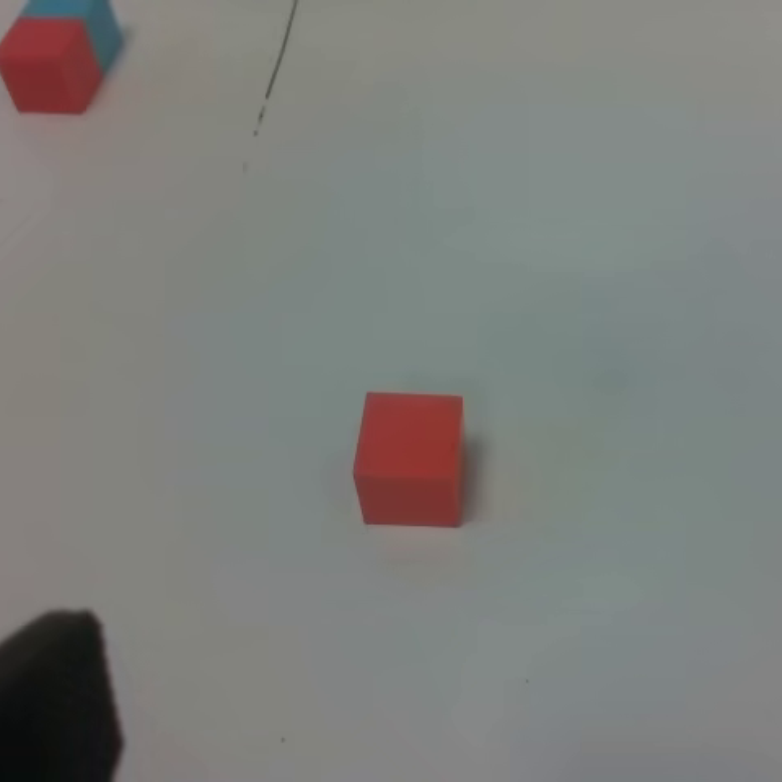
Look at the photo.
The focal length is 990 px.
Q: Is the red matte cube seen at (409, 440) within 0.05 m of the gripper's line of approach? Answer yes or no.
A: no
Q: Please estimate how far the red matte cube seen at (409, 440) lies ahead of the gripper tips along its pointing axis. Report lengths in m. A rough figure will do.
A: 0.25 m
